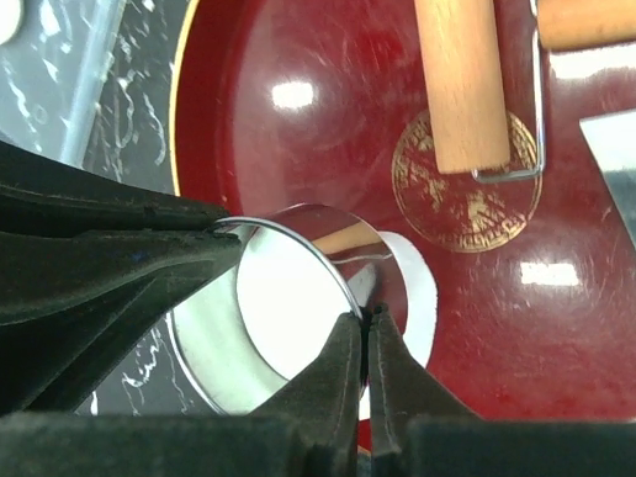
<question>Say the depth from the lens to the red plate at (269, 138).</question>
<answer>The camera sees the red plate at (269, 138) at a depth of 11.4 in.</answer>
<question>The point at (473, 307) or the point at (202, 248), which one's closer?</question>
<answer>Of the two, the point at (202, 248) and the point at (473, 307), the one nearest the camera is the point at (202, 248).</answer>
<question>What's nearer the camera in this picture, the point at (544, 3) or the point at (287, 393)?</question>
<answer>Between the point at (544, 3) and the point at (287, 393), the lens is nearest to the point at (287, 393).</answer>
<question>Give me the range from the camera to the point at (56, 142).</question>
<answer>The point at (56, 142) appears at a camera distance of 14.6 in.</answer>
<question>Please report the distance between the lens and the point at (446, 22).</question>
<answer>The distance from the camera to the point at (446, 22) is 7.9 in.</answer>
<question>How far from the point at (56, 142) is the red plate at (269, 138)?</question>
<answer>In the real scene, the red plate at (269, 138) and the point at (56, 142) are separated by 6.6 in, point to point.</answer>
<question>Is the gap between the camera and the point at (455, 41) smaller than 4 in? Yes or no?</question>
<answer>No</answer>
